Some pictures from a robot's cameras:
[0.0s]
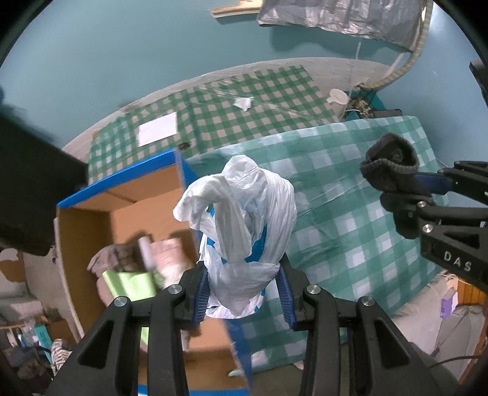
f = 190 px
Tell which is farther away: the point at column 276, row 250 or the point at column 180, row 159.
the point at column 180, row 159
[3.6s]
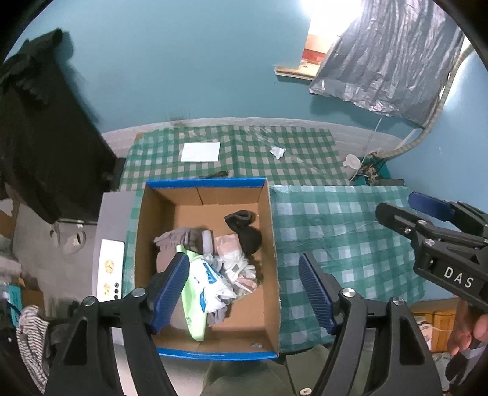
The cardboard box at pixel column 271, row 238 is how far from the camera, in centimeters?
28.8 cm
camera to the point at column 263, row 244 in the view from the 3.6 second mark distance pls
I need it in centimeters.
35.6 cm
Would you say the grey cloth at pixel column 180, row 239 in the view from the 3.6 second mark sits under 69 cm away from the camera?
yes
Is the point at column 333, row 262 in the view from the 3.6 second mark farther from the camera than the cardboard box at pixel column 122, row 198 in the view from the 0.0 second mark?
yes
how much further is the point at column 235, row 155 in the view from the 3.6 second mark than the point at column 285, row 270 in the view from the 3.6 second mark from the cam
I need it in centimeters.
48.3 cm
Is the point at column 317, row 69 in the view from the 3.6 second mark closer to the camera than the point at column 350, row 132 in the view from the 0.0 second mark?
no
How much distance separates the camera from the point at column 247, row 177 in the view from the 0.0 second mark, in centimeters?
8.5 cm
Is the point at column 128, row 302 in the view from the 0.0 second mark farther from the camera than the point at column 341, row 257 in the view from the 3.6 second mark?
no
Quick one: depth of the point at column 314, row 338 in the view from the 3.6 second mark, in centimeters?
31.1 cm
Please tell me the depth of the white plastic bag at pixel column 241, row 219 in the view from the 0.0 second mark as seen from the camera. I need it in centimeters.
8.3 cm
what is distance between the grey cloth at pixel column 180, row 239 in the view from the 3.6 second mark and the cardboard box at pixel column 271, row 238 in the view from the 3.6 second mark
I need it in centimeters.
16.2 cm
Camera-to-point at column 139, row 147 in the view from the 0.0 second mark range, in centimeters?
69.3 cm
